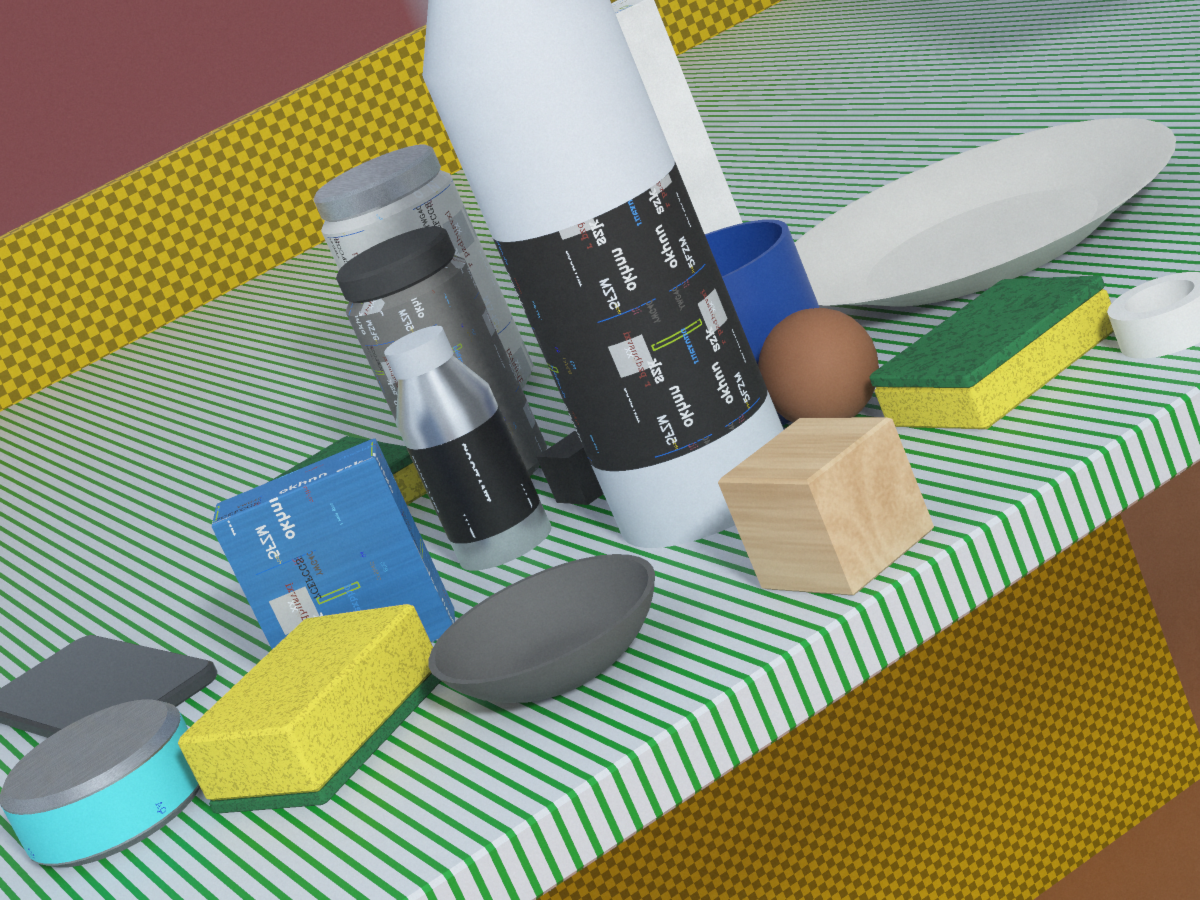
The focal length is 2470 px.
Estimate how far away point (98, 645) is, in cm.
127.6
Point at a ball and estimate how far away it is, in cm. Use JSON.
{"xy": [818, 365], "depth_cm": 113.5}
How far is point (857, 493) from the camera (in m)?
0.984
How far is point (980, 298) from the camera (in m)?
1.167
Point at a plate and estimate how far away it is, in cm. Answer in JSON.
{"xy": [982, 214], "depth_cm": 136.9}
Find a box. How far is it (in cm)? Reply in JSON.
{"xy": [330, 545], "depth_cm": 110.0}
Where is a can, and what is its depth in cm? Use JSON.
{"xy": [100, 784], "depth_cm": 102.9}
